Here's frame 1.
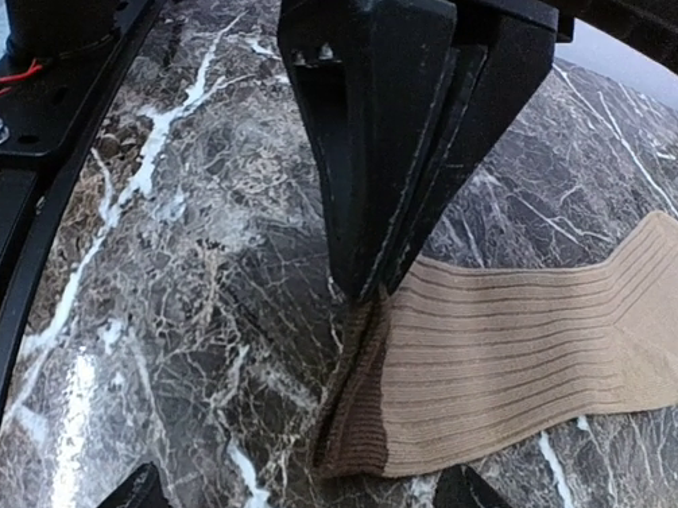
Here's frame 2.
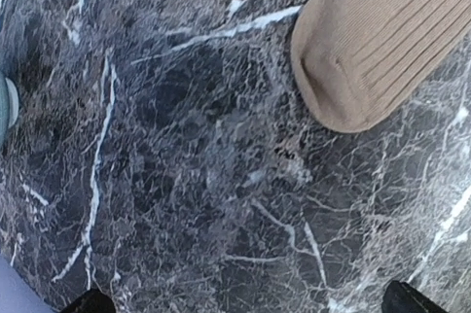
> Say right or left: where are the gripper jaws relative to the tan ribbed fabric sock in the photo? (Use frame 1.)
Left.
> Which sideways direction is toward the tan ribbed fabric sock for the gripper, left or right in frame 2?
Right.
